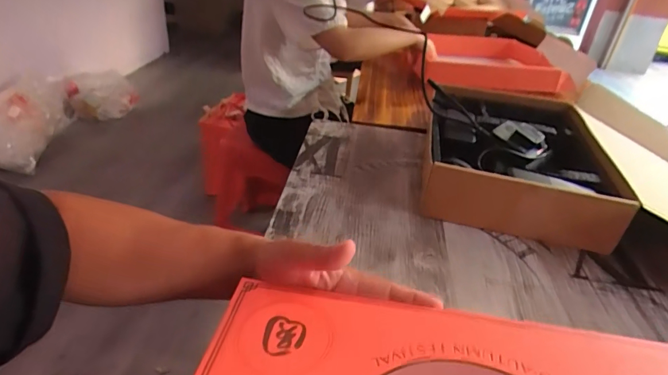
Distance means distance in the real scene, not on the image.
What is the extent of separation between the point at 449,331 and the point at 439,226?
0.904 ft

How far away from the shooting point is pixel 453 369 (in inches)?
11.69

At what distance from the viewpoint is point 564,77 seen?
1.19 metres

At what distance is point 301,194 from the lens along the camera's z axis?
2.058ft

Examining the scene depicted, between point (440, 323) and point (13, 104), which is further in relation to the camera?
point (13, 104)

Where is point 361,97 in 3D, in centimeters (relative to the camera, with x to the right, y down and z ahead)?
(7.6, -24.5, 116.6)

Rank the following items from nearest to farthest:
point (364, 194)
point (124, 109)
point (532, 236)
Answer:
point (532, 236)
point (364, 194)
point (124, 109)

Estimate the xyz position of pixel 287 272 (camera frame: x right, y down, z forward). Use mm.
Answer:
(-39, 70, 354)

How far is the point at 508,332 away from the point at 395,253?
21.8cm

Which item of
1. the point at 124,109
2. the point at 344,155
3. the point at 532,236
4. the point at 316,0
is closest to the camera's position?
the point at 532,236

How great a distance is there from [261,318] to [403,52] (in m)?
1.11

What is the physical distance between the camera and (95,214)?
0.39 m

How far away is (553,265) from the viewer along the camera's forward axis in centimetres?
55.0

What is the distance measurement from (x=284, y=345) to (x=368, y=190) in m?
0.39

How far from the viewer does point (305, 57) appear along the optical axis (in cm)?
121.9

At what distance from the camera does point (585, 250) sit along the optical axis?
582mm

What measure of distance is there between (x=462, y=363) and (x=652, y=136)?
2.579 feet

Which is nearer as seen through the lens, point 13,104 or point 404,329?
point 404,329

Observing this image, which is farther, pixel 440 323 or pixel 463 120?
pixel 463 120

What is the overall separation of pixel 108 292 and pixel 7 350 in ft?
0.26

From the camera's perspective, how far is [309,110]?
1305 mm

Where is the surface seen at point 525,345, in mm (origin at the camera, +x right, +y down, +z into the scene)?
(141, 116, 315)

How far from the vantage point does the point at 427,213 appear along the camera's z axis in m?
0.60
